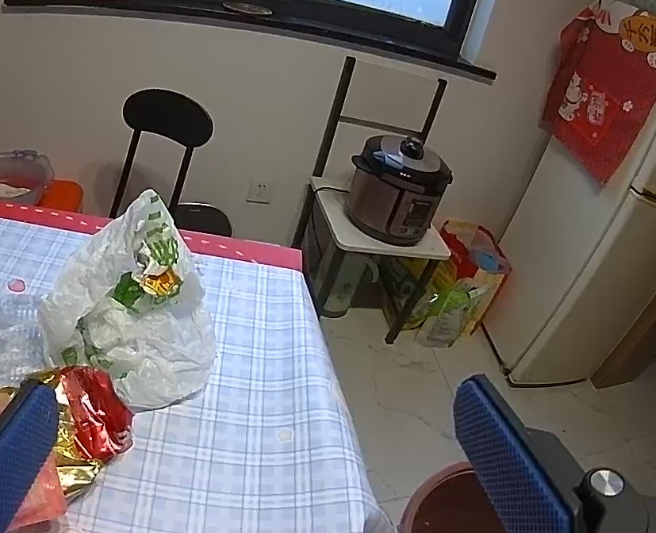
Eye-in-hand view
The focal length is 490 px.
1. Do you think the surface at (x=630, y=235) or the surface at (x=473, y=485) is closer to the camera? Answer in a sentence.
Measured from the camera, the closer of the surface at (x=630, y=235) and the surface at (x=473, y=485) is the surface at (x=473, y=485).
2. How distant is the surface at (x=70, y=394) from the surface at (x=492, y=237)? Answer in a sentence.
The real-world distance between the surface at (x=492, y=237) and the surface at (x=70, y=394) is approximately 183.7 centimeters.
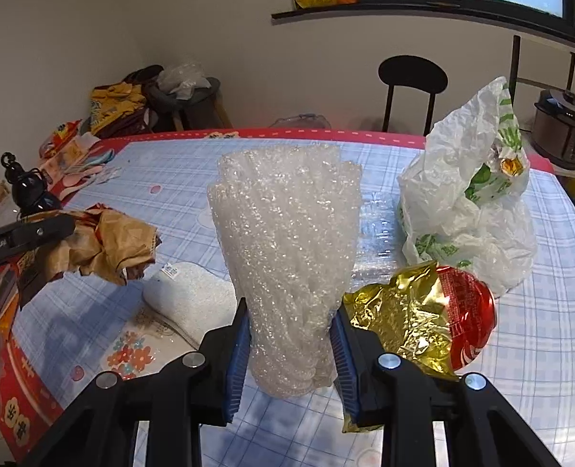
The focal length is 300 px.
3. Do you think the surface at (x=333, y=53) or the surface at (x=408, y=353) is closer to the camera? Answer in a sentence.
Measured from the camera, the closer of the surface at (x=333, y=53) and the surface at (x=408, y=353) is the surface at (x=408, y=353).
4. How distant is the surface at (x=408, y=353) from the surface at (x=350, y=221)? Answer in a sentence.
The real-world distance between the surface at (x=350, y=221) and the surface at (x=408, y=353) is approximately 13.3 centimeters.
